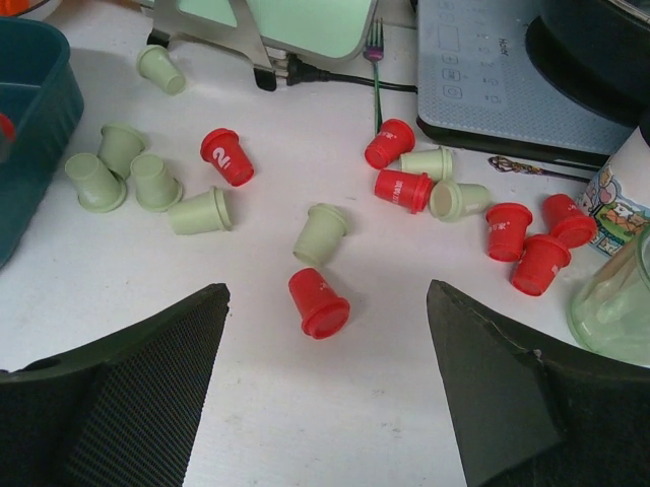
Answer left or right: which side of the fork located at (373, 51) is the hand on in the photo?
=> left
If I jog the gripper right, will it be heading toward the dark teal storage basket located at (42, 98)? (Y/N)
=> N
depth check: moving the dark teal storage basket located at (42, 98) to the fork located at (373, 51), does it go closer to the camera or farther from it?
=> farther
